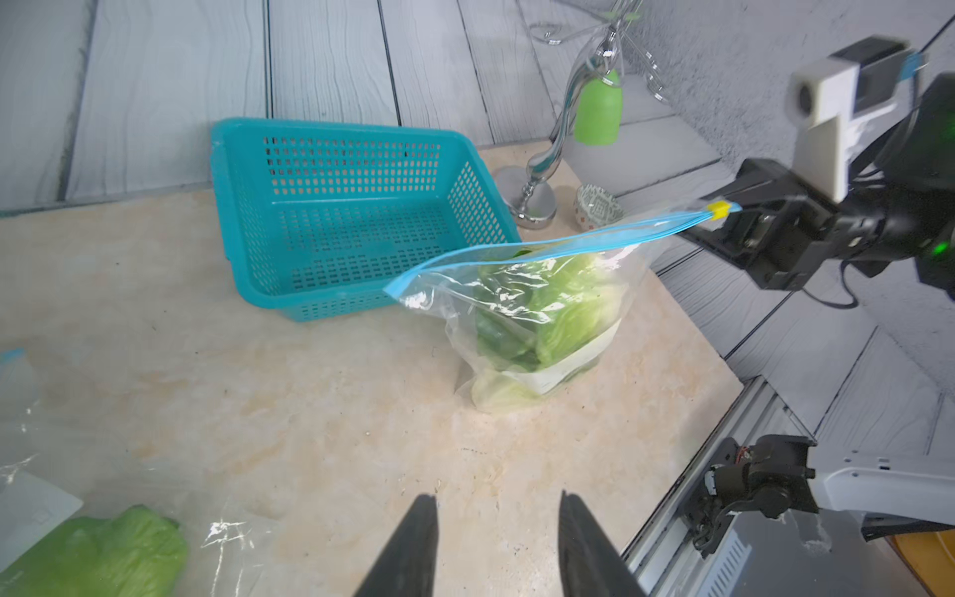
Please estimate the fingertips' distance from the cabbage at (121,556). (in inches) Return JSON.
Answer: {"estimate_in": 12.8}
